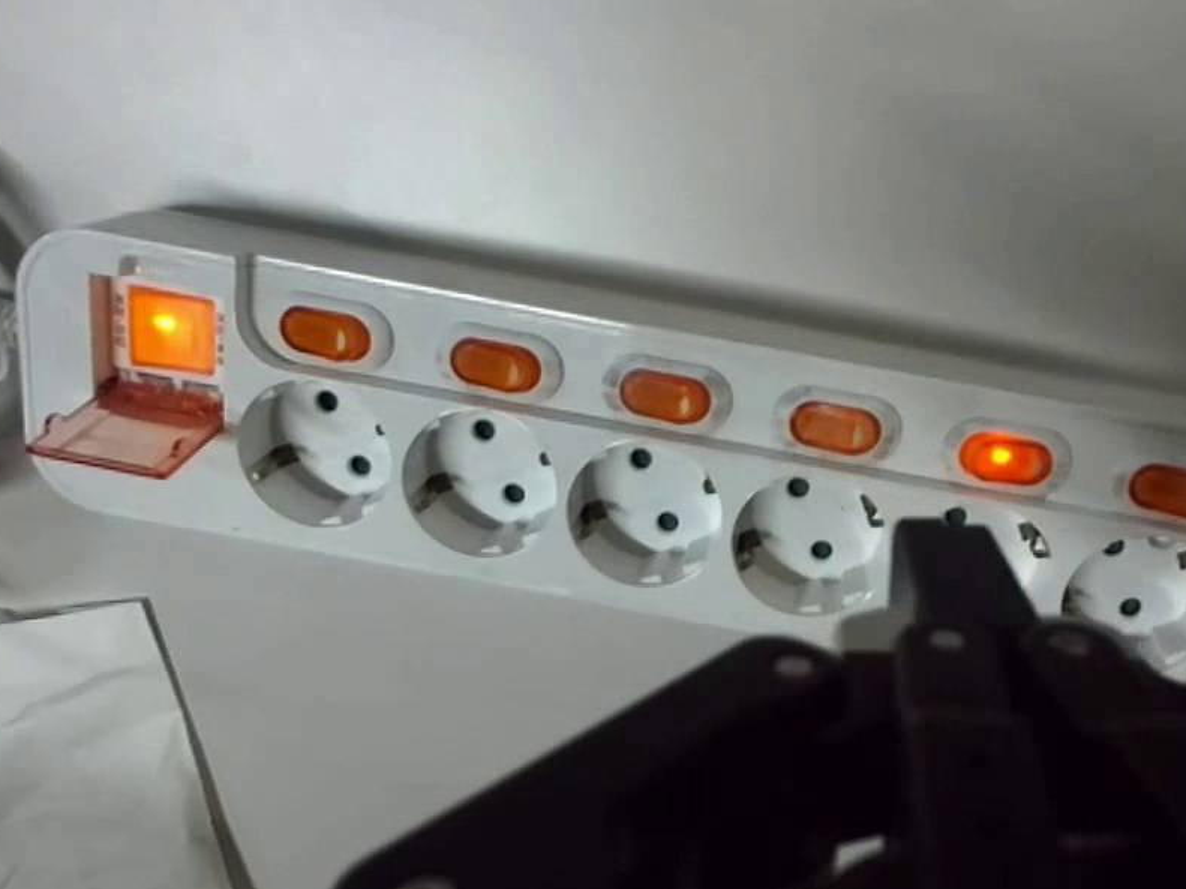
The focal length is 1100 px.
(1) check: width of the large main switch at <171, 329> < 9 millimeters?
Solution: No
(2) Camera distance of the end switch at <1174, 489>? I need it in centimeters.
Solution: Close to 27.2 centimeters.
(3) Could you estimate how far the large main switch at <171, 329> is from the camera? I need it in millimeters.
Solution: The depth is 273 millimeters.
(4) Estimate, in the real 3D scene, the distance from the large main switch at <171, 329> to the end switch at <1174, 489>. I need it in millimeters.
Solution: Around 251 millimeters, point to point.
